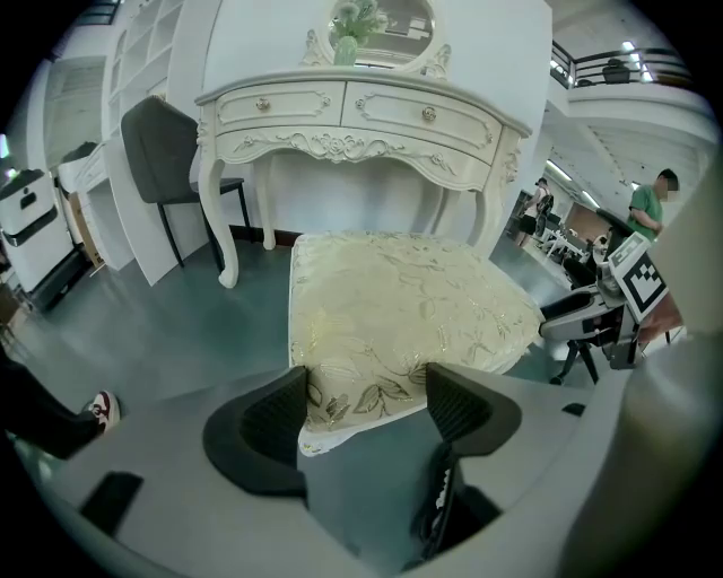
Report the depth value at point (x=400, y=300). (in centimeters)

11.8 centimeters

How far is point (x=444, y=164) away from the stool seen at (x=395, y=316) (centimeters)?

42.6 centimeters

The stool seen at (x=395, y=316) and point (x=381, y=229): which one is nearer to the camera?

The stool seen at (x=395, y=316)

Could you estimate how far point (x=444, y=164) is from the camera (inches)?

13.3 inches

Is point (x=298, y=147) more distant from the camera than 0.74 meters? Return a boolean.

False

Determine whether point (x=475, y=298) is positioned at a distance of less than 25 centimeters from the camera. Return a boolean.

True

